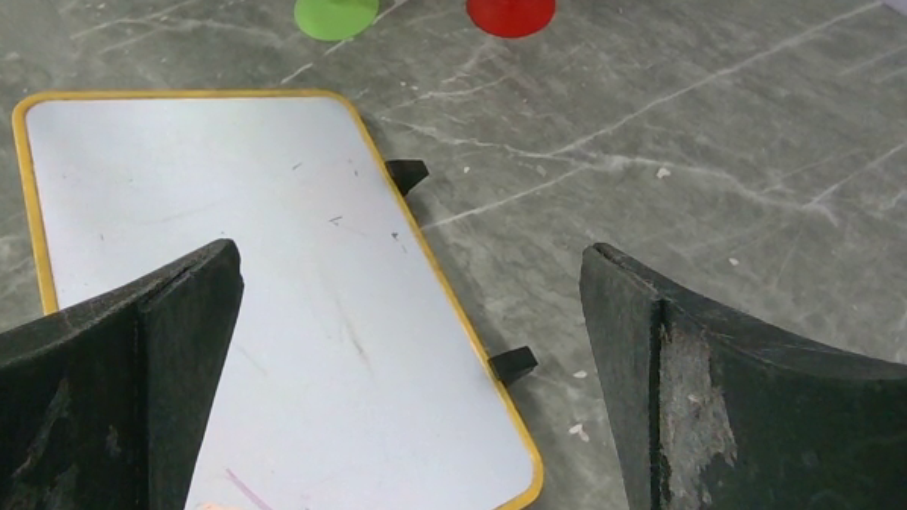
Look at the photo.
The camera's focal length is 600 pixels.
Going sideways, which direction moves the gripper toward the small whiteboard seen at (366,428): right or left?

Left.

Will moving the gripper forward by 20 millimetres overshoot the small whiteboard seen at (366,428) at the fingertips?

Yes.

